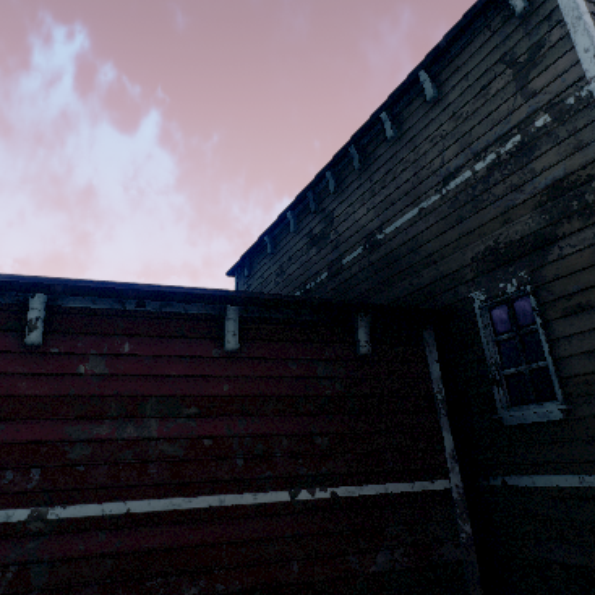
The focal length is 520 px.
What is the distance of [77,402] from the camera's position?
5183 mm

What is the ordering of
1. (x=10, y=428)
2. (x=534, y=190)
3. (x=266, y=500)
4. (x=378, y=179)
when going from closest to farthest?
1. (x=10, y=428)
2. (x=266, y=500)
3. (x=534, y=190)
4. (x=378, y=179)

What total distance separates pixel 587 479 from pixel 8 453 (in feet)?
19.1

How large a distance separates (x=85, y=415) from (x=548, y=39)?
6909 mm

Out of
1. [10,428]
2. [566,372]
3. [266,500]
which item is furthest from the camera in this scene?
[566,372]

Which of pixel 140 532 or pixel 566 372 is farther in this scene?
pixel 566 372

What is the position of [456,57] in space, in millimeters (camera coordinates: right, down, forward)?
(2410, -3685, 7854)

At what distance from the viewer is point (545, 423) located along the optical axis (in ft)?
21.0

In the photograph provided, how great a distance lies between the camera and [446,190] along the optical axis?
7.94m

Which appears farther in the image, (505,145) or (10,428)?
(505,145)

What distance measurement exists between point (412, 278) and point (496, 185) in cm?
208

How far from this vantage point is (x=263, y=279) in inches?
567

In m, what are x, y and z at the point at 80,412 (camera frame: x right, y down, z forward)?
(-2.19, 1.14, 5.16)

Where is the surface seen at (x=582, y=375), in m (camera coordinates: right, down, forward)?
(3.02, 0.79, 6.00)

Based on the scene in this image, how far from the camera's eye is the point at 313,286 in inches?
460

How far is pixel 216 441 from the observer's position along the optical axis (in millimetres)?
5702

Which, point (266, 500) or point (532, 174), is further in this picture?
point (532, 174)

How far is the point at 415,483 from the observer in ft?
21.6

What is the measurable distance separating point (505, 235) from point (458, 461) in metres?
3.13

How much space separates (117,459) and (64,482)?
52cm

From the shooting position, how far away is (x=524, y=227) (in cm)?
668

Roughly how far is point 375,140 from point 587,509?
6568mm

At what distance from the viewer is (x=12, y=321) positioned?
5.11 m
